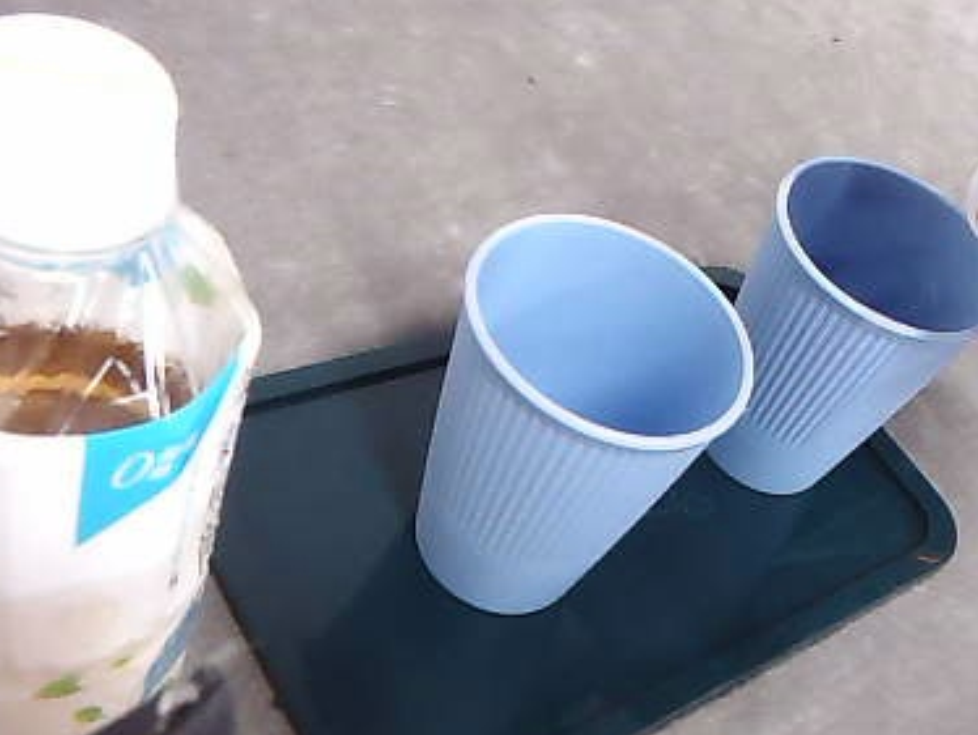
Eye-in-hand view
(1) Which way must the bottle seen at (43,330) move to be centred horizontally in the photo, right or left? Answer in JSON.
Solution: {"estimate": "right"}
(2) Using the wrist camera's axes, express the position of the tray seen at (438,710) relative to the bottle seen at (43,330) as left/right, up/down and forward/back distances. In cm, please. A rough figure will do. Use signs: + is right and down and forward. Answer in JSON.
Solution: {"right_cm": 3, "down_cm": 10, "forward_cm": 18}
